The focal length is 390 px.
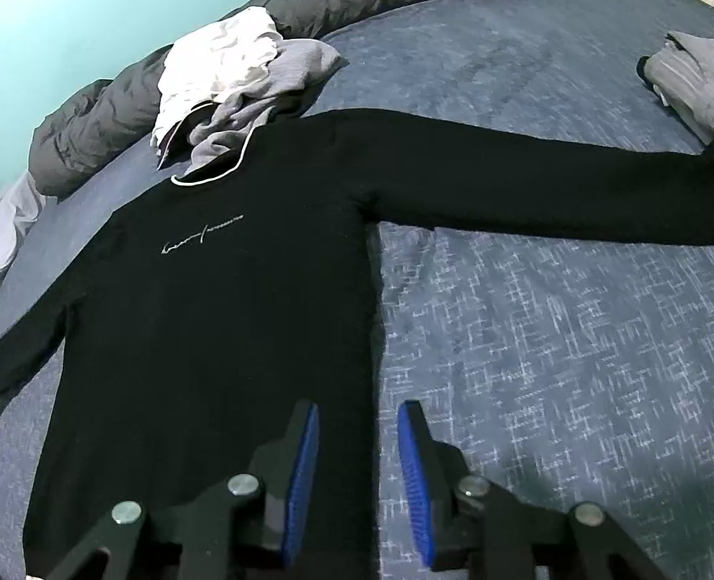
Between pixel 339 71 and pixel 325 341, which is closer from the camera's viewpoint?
pixel 325 341

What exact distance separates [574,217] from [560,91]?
0.22 m

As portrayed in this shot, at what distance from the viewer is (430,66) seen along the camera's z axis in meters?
0.51

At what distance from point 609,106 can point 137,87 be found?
1.04m

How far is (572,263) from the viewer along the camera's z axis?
24.6 cm

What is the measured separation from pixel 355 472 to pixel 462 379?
0.287 feet

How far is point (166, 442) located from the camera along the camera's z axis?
0.28 metres

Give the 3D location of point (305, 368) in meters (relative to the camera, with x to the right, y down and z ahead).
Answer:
(-0.037, 0.056, 0.274)

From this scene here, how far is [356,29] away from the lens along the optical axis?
734 mm

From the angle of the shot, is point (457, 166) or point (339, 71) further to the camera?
point (339, 71)

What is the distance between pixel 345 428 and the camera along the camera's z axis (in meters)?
0.23

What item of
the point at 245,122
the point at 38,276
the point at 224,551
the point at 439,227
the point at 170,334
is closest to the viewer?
the point at 224,551

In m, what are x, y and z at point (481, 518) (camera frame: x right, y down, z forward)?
(0.025, 0.046, 0.066)

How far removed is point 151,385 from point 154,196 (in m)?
0.32

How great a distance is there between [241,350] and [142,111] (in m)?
0.87

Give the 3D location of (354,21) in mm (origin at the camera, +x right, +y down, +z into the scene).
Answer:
(-5, -626, 739)

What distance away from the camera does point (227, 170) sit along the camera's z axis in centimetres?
50.1

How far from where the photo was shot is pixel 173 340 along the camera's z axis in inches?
13.88

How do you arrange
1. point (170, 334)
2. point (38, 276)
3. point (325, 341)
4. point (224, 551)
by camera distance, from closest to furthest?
1. point (224, 551)
2. point (325, 341)
3. point (170, 334)
4. point (38, 276)

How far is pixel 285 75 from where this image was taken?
1.880 ft

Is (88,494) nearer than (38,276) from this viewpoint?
Yes

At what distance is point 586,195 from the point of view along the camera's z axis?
0.26 m

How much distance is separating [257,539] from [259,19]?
0.91 meters
